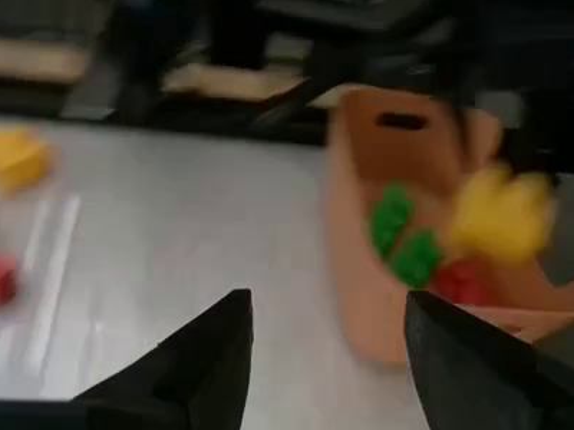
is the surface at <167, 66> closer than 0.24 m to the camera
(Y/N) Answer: N
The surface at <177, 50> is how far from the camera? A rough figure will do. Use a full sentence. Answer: The distance between the lens and the surface at <177, 50> is 52 cm.
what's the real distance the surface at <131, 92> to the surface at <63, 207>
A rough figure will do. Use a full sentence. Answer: The segment joining the surface at <131, 92> and the surface at <63, 207> has a length of 16 cm.
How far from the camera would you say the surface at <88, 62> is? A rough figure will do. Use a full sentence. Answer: In camera coordinates, the surface at <88, 62> has a depth of 58 cm.
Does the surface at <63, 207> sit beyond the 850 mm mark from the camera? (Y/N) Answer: N
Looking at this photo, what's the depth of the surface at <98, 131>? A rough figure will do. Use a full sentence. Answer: The surface at <98, 131> has a depth from the camera of 55 cm.
